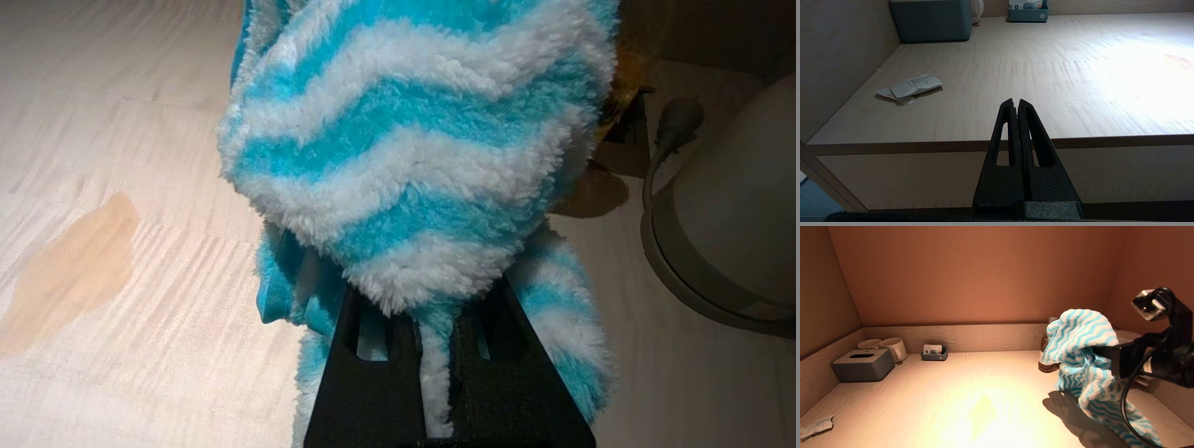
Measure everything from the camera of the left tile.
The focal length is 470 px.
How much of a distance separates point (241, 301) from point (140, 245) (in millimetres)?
105

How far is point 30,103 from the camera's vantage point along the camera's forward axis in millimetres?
454

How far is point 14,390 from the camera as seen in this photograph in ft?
1.029

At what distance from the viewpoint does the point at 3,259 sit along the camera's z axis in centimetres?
36.1

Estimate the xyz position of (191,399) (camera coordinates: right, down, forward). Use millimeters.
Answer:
(-147, 126, 323)

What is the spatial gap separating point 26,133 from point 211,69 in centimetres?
18.6

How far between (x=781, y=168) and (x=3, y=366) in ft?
1.752

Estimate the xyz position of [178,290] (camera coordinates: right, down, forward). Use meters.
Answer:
(-0.176, 0.053, 0.365)

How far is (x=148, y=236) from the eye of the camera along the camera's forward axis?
38.9cm

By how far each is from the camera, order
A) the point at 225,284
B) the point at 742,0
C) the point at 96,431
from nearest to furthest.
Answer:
the point at 96,431, the point at 225,284, the point at 742,0

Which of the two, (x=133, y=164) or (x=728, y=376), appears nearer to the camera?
(x=728, y=376)

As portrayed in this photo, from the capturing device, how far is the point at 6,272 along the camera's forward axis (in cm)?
35.6

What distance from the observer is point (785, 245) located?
30.7 cm

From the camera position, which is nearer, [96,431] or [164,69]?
[96,431]

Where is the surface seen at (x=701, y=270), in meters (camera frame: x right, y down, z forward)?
(0.233, 0.036, 0.363)

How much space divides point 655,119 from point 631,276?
0.201 metres

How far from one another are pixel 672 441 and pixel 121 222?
46.5cm

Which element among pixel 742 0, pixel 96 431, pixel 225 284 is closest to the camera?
pixel 96 431

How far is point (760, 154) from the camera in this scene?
300 millimetres

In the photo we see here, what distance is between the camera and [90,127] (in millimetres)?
445

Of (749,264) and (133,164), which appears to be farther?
(133,164)

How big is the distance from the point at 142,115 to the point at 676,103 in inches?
21.42

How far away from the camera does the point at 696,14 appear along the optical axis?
507 millimetres
